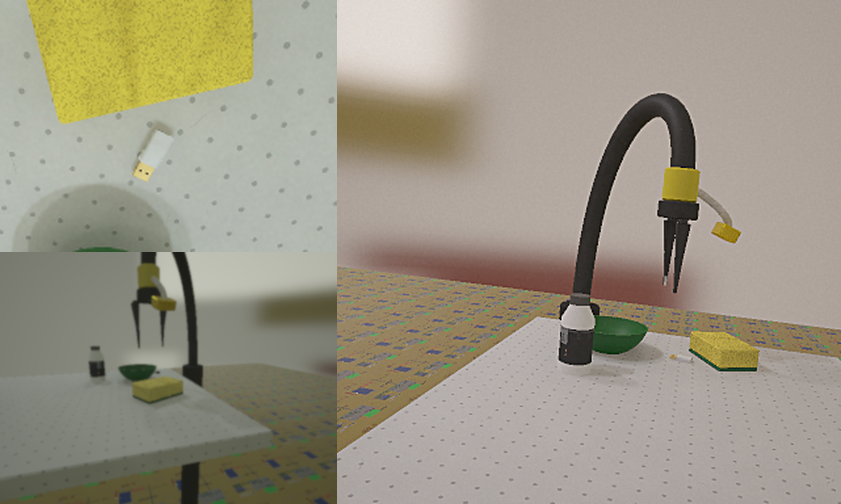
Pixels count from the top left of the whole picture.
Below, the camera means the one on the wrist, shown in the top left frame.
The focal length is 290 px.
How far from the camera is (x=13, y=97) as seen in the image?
0.612 ft

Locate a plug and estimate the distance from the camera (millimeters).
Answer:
[152,154], 209 millimeters

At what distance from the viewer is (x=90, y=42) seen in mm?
160

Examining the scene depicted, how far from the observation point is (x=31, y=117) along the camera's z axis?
0.191 metres

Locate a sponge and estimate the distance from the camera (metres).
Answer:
(147, 23), 0.165 metres

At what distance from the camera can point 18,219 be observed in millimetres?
200

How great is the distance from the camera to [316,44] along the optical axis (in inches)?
9.04

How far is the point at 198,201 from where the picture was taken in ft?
0.765
